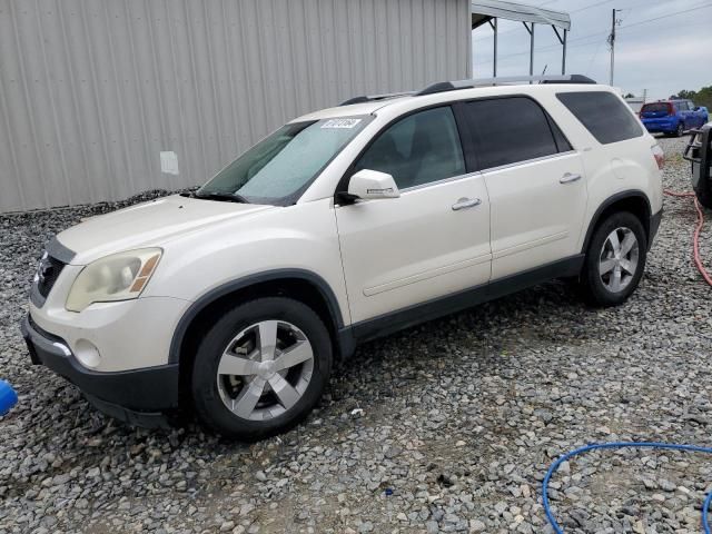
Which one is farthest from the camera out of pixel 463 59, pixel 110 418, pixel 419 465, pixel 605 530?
pixel 463 59

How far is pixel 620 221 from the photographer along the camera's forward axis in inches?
177

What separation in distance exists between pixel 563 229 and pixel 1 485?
3.73 meters

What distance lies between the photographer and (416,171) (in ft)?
11.5

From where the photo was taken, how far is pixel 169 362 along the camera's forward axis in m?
2.68

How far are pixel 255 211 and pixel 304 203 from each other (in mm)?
267

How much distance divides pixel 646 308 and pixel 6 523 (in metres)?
4.51

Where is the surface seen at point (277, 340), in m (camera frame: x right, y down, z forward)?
(-0.41, 0.39, 3.01)

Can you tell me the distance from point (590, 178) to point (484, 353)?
1.51m

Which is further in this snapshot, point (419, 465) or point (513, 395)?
point (513, 395)

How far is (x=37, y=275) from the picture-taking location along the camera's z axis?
321cm

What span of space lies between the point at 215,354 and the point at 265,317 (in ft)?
1.00

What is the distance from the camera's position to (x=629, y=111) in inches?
184

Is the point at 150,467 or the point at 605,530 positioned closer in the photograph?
the point at 605,530

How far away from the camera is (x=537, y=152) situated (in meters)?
4.04

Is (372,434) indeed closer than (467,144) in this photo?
Yes

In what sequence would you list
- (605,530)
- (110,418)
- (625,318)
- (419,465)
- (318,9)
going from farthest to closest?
(318,9)
(625,318)
(110,418)
(419,465)
(605,530)

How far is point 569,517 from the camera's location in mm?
2371

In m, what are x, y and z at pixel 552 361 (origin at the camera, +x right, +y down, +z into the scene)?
(1.31, 0.63, 3.82)

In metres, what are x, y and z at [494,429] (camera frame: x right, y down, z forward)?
(0.74, 0.87, 3.05)

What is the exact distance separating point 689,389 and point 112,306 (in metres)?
3.19

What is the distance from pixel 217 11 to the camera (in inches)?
344

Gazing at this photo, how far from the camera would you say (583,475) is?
8.62 ft
